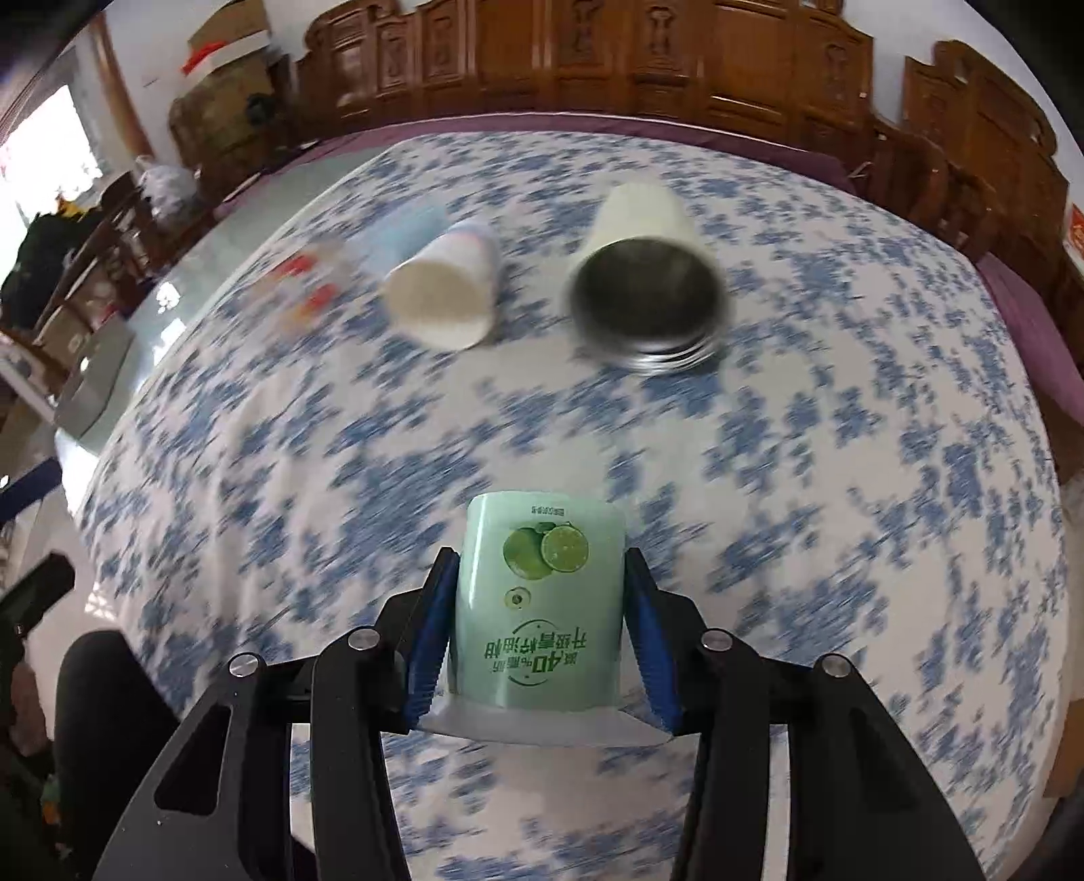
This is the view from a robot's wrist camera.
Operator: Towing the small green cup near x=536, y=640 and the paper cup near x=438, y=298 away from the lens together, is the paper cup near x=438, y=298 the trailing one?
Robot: no
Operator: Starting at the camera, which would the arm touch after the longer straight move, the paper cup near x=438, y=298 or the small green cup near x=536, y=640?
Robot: the paper cup
